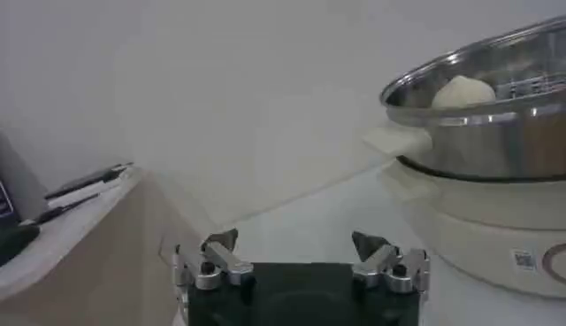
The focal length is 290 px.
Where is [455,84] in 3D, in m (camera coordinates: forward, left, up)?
(0.401, -0.241, 0.109)

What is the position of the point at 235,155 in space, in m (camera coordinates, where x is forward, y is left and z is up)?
(0.668, 0.104, 0.018)

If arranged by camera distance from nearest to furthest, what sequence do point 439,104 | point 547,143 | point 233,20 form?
point 547,143, point 439,104, point 233,20

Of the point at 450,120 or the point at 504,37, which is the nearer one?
the point at 450,120

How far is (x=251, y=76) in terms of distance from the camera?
2.032ft

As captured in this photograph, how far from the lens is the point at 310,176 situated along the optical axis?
70.4 centimetres

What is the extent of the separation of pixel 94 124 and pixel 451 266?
69.2 centimetres

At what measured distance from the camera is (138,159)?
0.65m

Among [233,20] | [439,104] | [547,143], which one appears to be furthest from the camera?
[233,20]

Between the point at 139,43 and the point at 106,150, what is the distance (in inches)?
9.30

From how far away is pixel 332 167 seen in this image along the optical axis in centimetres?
70.4

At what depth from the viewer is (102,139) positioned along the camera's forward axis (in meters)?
0.62

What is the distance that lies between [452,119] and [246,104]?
451 millimetres

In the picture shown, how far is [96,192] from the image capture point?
22.24 inches

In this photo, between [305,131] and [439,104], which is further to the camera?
[305,131]

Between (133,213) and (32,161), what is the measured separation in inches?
9.11

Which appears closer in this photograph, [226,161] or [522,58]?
[522,58]

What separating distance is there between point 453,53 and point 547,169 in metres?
0.28

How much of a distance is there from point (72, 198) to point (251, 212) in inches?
14.65

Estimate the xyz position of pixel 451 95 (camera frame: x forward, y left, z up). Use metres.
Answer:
(0.396, -0.233, 0.093)

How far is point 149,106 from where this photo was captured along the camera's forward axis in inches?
24.14

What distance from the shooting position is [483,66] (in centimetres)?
43.8

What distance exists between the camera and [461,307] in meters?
0.33
